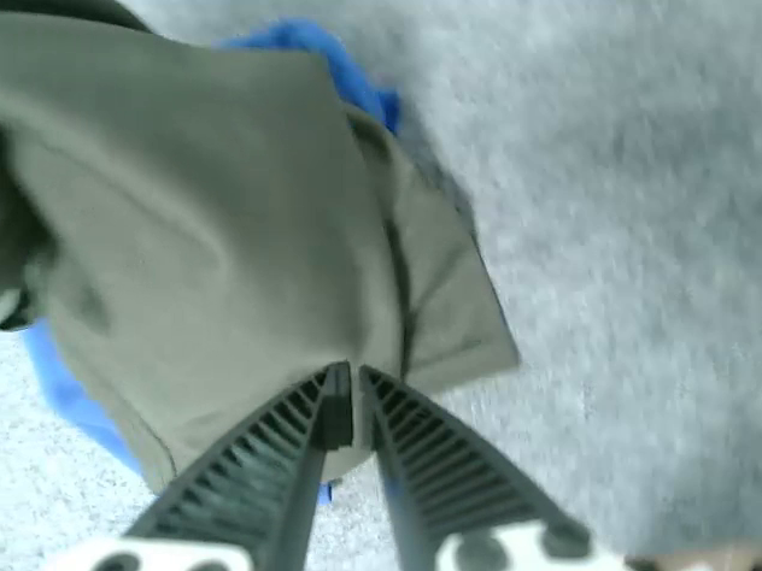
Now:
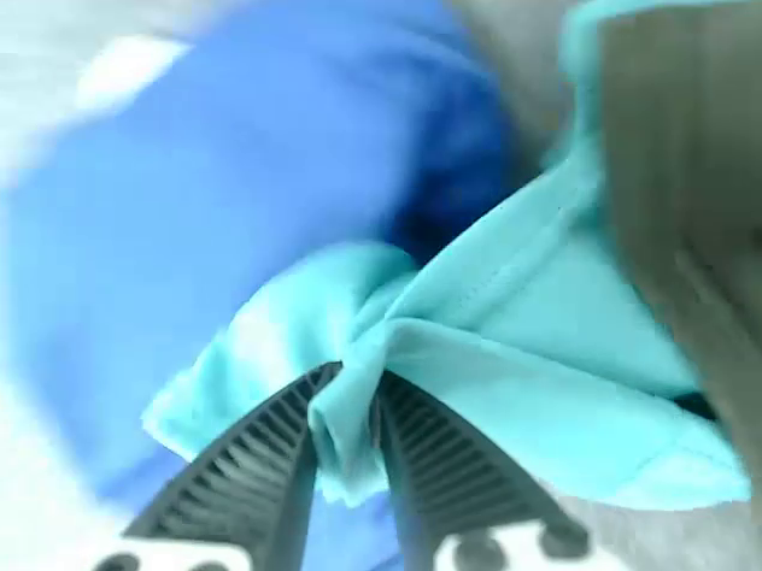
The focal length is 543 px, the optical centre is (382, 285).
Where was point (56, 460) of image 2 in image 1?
[29, 396]
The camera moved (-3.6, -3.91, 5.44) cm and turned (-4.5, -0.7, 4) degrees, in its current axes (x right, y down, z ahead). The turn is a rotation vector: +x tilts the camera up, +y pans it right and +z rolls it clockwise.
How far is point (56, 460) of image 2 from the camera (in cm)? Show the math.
In image 1: (29, 396)
Lens distortion: small
Corrected for the turn = (29, 396) rotated by (4.5, 0.7, -4) degrees = (50, 375)
Disparity in y = 375 - 460 = -85 px
Pixels from centre = 375 - 285 = 90 px
Depth = (focal length · move down - pixels from centre · move ahead) / disparity = (543 · (-3.91) - 90 · 5.44) / (-85) = (-2123.13 - 489.6) / (-85) = -2612.73 / (-85) = 30.7 cm
